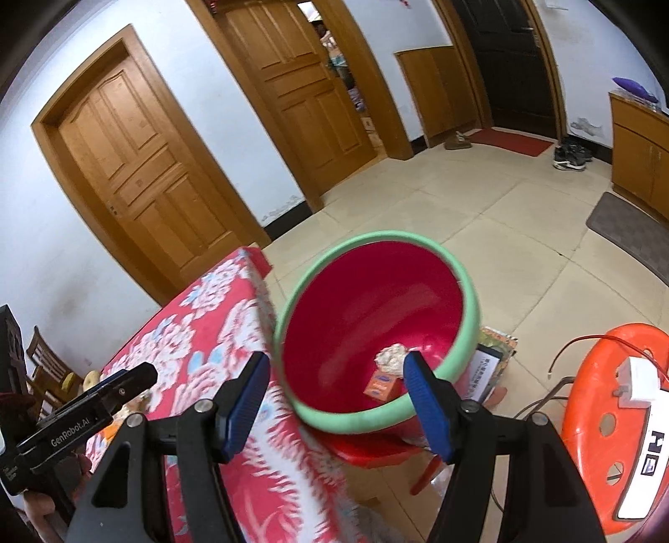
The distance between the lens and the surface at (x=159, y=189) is 139 cm.
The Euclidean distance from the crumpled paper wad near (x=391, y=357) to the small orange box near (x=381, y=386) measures 6 cm.
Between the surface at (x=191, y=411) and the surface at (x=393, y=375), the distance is 40 cm.
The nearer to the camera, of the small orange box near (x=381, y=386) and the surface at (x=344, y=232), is the small orange box near (x=381, y=386).
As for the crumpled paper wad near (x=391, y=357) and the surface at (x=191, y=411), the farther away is the crumpled paper wad near (x=391, y=357).
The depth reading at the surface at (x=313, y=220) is 171 cm.
